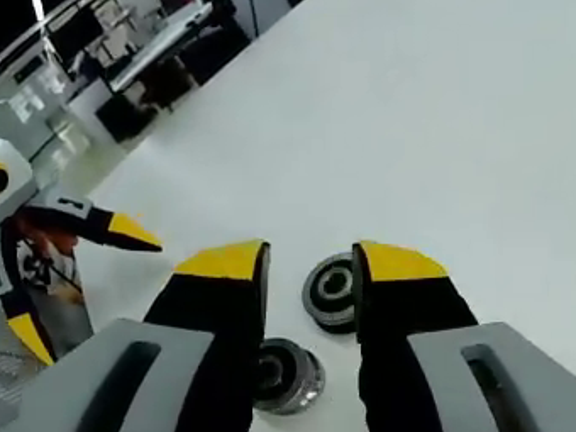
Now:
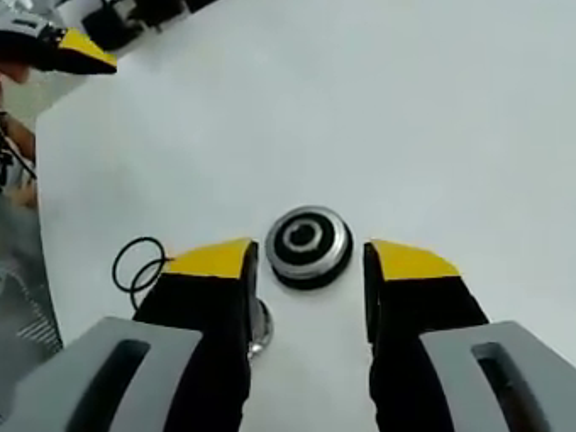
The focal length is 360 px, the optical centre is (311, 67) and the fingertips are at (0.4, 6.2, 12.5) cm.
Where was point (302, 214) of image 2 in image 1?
[333, 263]
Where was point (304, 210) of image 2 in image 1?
[334, 259]
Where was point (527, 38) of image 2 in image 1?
[518, 33]
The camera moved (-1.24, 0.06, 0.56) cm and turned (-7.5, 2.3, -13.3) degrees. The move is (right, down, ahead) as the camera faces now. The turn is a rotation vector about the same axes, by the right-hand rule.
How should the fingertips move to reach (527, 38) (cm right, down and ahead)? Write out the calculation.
Same point in image 1: (518, 33)
Lens distortion: too large to triangulate
Estimated depth: about 27.6 cm
Right of the camera: about 19.1 cm
Down from the camera: about -2.6 cm
From the fingertips = (right, down, depth) - fingertips = (19.1, -2.6, 27.6) - (0.4, 6.2, 12.5) = (18.7, -8.8, 15.1) cm
Between the fingers? no
